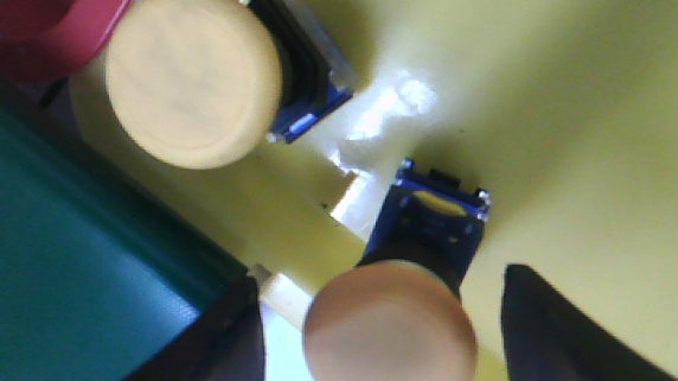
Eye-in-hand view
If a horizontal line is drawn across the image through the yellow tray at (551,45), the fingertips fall below it.
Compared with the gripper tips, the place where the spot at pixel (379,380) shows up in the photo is lower.
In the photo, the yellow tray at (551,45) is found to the right of the gripper.
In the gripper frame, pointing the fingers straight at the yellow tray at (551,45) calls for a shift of 2.0 in right and 1.6 in up.
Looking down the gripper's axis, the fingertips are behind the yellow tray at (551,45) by 3.3 in.
